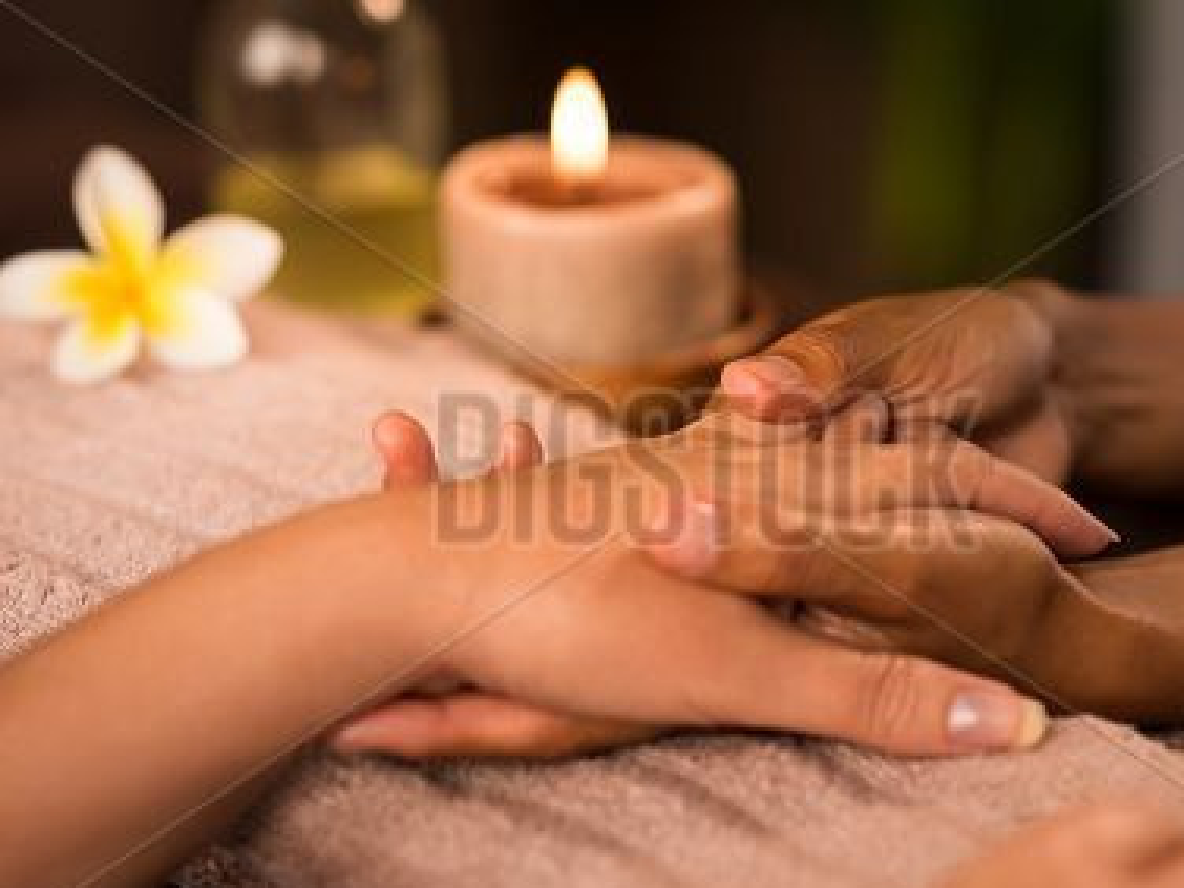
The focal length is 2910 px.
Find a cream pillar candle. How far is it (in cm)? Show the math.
Position in the image: (590, 240)
Edges: (442, 212), (738, 266)
Apparent size = √((738 - 442)² + (266 - 212)²) = 301 px
True size ≈ 7.6 cm
Depth = focal length × true size / apparent size = 2910 × 7.6 / 301 = 73.5 cm
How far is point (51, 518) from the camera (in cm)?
61.7
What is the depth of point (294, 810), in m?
0.540
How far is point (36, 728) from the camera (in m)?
0.532
